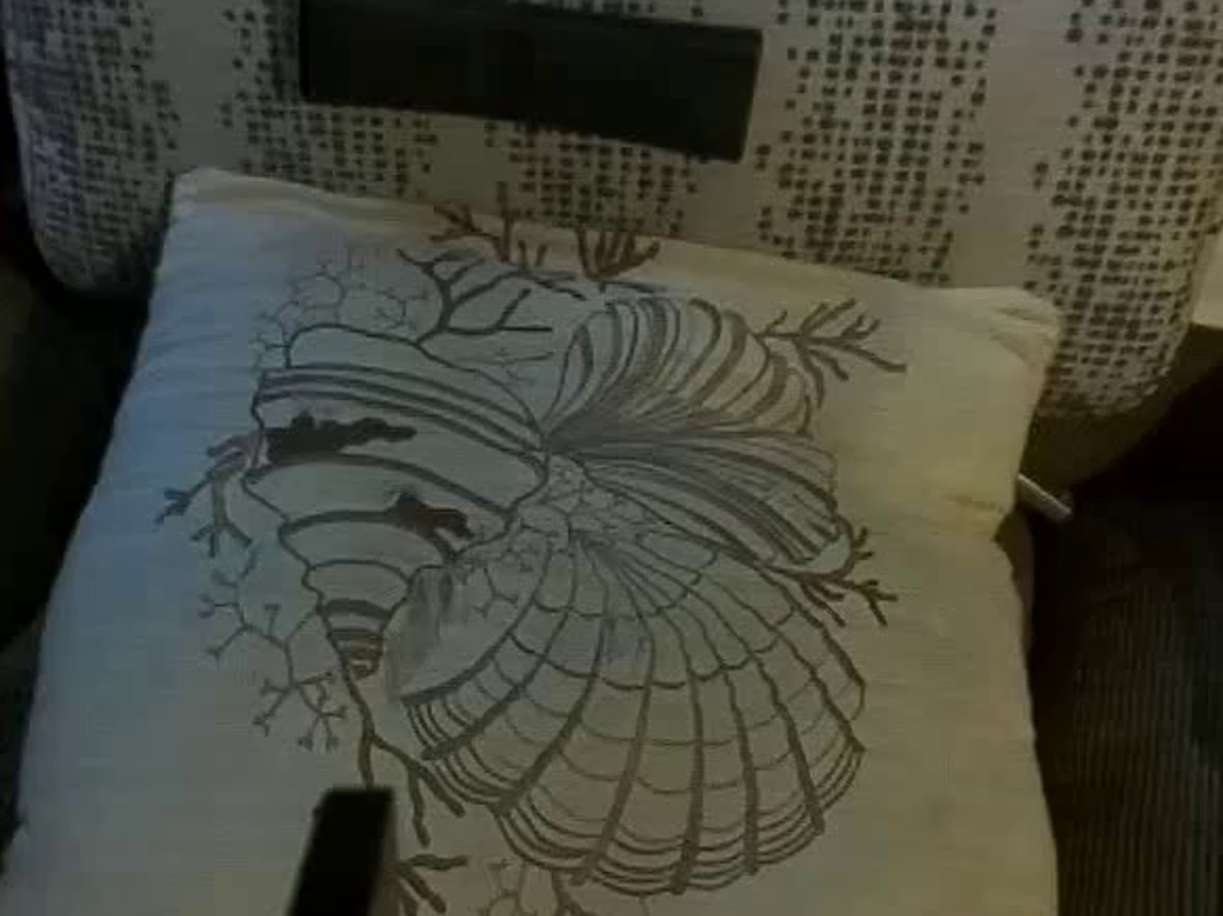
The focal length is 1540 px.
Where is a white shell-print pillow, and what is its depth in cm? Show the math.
Location: (531, 554)
Endpoints: (56, 595), (1030, 744)
Apparent size = √((1030 - 56)² + (744 - 595)²) = 985 px
Physical size ≈ 39.1 cm
Depth = focal length · physical size / apparent size = 1540 · 39.1 / 985 = 61.1 cm
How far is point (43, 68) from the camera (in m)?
0.72
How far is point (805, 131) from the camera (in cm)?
66.2
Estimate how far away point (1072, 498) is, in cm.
89.2
